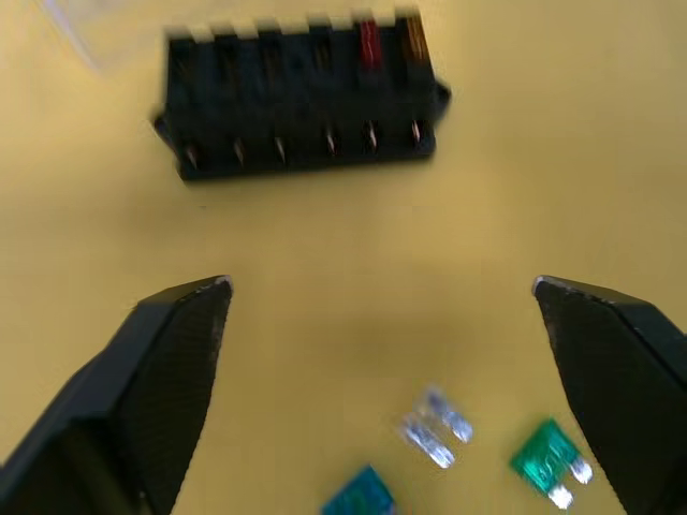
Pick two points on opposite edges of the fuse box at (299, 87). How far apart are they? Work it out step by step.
Actual size ≈ 4.7 cm
Endpoints: (294, 29), (307, 171)
Apparent size = √((307 − 294)² + (171 − 29)²) = 143 px
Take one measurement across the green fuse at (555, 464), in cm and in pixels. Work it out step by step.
Actual size ≈ 1.6 cm
Endpoints: (536, 487), (573, 443)
Apparent size = √((573 − 536)² + (487 − 443)²) = 57 px
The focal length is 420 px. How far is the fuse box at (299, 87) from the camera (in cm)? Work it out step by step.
Distance from the camera = focal length × actual size / apparent size = 420 × 4.7 / 143 = 13.8 cm
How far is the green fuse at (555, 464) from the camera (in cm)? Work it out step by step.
Distance from the camera = focal length × actual size / apparent size = 420 × 1.6 / 57 = 11.8 cm
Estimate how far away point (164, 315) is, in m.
0.07
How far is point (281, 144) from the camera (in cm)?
14.1
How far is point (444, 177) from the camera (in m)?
0.15
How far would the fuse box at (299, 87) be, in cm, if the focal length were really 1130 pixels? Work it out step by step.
Distance from the camera = focal length × actual size / apparent size = 1130 × 4.7 / 143 = 37.1 cm
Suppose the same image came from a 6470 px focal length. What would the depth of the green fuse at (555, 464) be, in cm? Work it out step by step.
Distance from the camera = focal length × actual size / apparent size = 6470 × 1.6 / 57 = 181.6 cm
